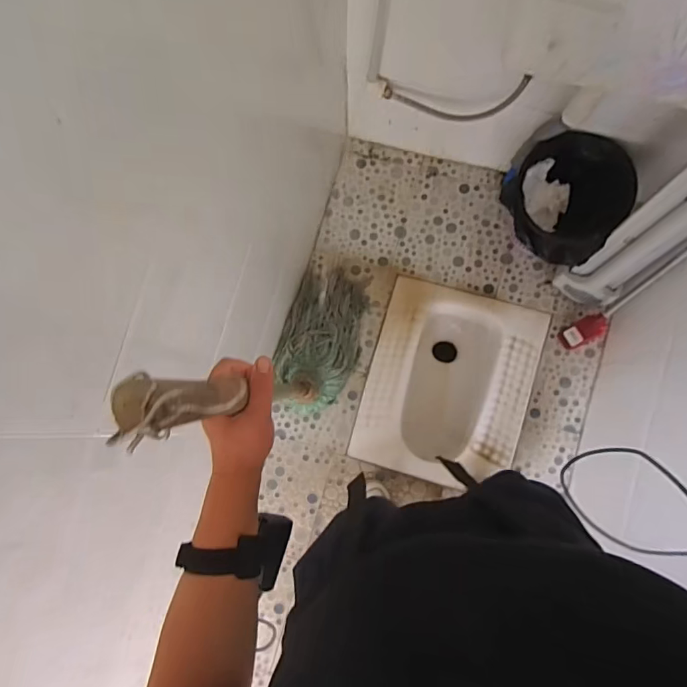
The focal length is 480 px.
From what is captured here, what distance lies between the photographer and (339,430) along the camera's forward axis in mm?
1251

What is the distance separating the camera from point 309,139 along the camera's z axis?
1240 millimetres

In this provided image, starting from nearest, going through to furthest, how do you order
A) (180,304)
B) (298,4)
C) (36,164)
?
(36,164)
(180,304)
(298,4)

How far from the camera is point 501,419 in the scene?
126.6cm

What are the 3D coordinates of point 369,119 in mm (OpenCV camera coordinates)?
(56, -564, 1293)

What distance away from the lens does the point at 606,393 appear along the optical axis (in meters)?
1.211

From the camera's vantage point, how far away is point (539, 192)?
4.107ft

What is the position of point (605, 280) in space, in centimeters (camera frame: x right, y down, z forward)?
(60.1, -13.8, 120.3)

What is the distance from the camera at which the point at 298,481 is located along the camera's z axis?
3.995ft

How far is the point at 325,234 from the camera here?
1349mm

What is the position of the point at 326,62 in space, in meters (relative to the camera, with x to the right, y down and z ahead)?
(-0.045, -0.612, 1.121)

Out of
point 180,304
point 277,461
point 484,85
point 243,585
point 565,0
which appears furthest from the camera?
point 277,461

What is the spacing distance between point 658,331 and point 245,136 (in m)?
0.966

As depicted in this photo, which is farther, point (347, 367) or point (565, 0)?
point (347, 367)

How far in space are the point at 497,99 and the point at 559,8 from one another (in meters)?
0.271

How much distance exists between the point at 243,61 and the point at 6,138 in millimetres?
737

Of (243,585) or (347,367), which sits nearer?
(243,585)

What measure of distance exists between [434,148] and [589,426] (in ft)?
2.682

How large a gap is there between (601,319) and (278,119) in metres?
0.895

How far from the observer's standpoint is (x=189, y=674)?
1.171ft

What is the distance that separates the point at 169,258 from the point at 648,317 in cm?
104.9

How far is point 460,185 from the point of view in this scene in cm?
136.7

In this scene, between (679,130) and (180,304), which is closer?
(180,304)
